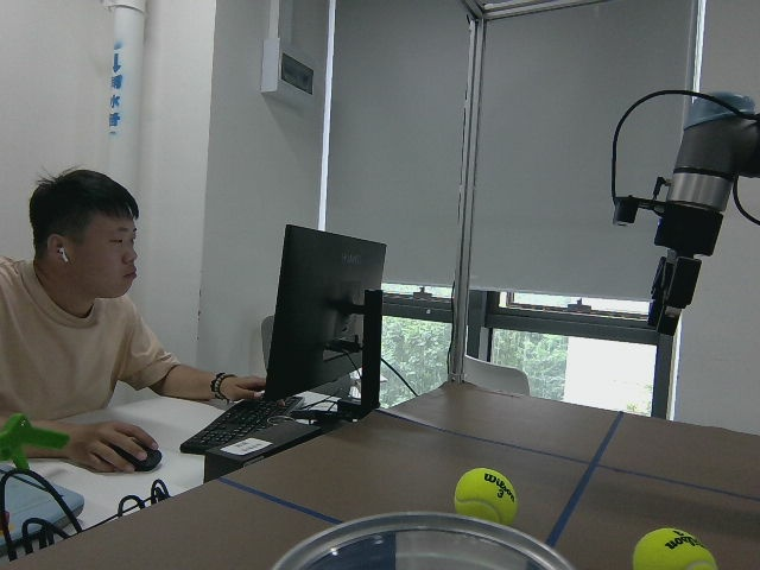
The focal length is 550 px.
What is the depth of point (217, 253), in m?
2.306
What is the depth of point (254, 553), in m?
0.534
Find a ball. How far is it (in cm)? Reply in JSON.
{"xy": [483, 493], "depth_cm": 59.3}
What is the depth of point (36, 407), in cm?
112.0
